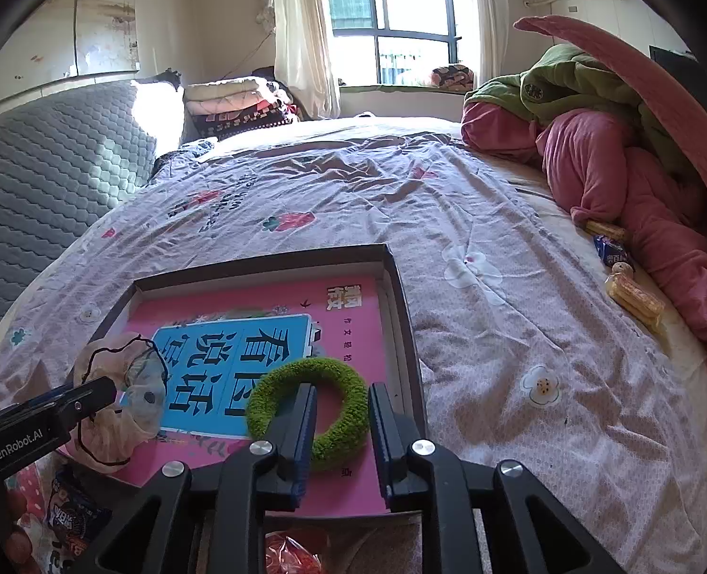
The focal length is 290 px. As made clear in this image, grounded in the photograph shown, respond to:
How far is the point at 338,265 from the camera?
278 millimetres

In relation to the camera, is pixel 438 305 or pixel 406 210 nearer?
pixel 438 305

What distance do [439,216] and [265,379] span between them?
12.48 inches

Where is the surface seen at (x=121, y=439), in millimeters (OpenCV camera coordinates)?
(-153, 95, 126)

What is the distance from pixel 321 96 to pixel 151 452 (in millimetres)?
2587

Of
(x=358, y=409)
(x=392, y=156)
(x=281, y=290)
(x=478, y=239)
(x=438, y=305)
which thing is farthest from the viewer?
(x=392, y=156)

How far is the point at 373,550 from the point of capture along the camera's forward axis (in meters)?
0.101

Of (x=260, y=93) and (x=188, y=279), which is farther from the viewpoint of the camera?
(x=260, y=93)

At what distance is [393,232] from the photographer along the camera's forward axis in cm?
35.7

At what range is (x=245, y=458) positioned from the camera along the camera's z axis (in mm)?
66

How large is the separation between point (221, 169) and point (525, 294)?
0.780 meters

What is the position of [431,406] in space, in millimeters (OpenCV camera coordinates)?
(50, 74, 166)

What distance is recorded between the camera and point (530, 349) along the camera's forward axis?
19.6 cm

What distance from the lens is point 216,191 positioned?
551 millimetres

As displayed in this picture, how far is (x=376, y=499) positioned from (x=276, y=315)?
0.172m

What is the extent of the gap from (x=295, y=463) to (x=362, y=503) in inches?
3.20

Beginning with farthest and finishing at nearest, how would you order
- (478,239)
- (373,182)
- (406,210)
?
(373,182) → (406,210) → (478,239)

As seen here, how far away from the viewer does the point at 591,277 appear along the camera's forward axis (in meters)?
0.259

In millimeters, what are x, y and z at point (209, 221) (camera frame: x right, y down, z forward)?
(-242, -116, 443)

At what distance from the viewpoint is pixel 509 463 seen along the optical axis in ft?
0.204

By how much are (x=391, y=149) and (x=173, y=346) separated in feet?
2.208

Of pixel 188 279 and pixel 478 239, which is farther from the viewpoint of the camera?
pixel 478 239

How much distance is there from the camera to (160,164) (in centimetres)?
101.5
